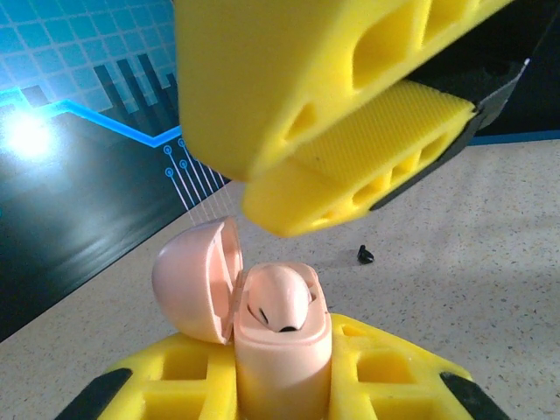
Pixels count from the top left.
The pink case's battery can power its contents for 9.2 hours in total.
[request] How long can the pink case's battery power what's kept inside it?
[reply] 9.2 hours
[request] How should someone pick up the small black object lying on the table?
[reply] Pinch it lightly and lift slowly, since something that small could easily slip away.
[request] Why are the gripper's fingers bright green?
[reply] They're yellow, not green.
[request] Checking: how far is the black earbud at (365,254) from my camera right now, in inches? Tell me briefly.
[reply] Roughly 14.5 inches.
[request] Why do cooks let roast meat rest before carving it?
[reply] Resting helps the meat hold on to its juices, so less runs out when it is cut.
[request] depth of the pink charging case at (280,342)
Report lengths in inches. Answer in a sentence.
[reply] Its depth is about 2.4 inches.
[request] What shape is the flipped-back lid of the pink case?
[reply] It is a hollow, rounded dome.
